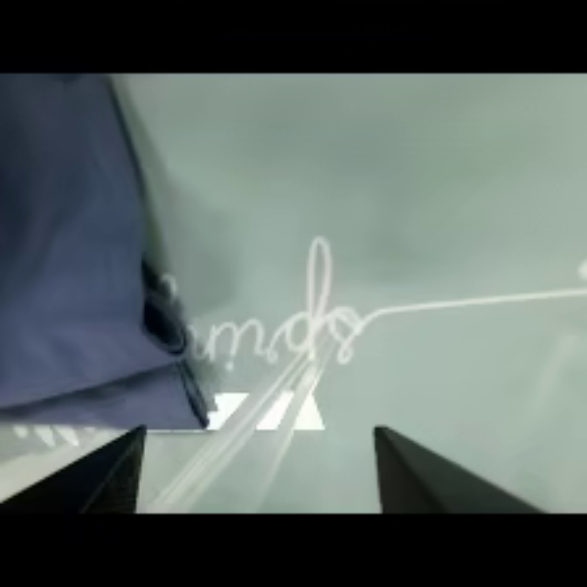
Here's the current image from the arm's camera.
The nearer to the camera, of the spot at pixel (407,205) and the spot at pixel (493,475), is the spot at pixel (407,205).
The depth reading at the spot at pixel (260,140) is 8.0 inches.
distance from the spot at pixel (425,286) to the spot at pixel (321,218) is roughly 1.7 inches
